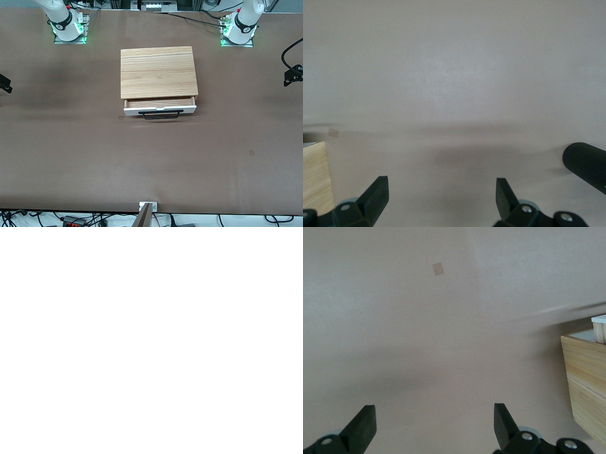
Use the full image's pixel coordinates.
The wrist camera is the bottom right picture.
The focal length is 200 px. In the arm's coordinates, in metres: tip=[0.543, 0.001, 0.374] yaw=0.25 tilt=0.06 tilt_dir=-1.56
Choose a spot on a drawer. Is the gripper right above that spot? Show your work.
Drawer: at (604, 317)
Where the gripper would land: (446, 335)
Gap right in the picture ≈ 0.325 m
Gap up in the picture ≈ 0.050 m
Picture right, in the arm's axes = (cos(yaw), sin(yaw)) = (cos(0.25), sin(0.25)) = (0.969, 0.247)
Picture up, in the arm's axes = (-sin(yaw), cos(yaw)) = (-0.247, 0.969)
Move = gap right × picture right + gap up × picture up = 0.325 × (0.969, 0.247) + 0.050 × (-0.247, 0.969) = (0.303, 0.129) m
Goal = tip + move = (0.543, 0.001) + (0.303, 0.129) = (0.846, 0.130) m
Length of the move = √(0.303² + 0.129²) = 0.329 m
Lined up (within 0.02 m)? 0.329 ≥ 0.02, so no
